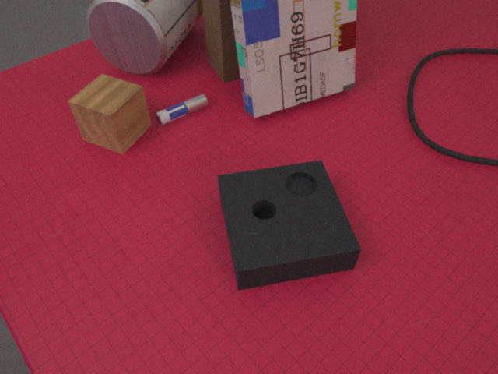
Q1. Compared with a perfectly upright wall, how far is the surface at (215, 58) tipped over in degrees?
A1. 0

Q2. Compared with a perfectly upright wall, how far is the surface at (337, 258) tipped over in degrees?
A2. 0

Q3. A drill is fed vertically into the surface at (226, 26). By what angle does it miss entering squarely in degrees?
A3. 90

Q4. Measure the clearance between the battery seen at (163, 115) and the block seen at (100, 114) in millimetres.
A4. 6

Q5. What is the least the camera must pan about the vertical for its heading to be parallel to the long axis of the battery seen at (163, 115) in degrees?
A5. 54

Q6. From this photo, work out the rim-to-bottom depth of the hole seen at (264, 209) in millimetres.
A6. 14

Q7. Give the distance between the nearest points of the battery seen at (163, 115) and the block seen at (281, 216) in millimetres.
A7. 88

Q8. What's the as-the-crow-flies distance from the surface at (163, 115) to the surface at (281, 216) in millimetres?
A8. 142

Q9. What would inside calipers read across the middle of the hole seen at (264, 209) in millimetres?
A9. 15

